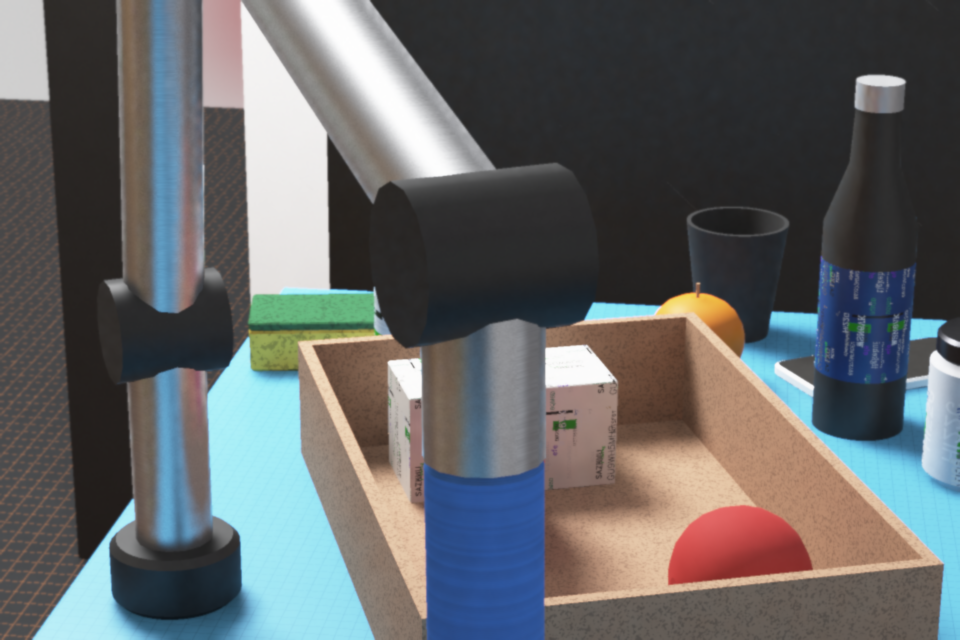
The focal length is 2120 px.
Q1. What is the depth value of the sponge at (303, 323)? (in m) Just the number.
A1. 1.47

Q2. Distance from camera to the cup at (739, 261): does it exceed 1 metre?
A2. yes

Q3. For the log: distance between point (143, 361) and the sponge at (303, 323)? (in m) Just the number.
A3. 0.39

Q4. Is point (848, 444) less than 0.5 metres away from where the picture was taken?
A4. no

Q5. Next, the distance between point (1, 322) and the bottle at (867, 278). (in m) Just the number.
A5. 3.22

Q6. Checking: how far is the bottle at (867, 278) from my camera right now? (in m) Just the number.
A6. 1.34

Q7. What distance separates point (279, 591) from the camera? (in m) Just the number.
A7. 1.17

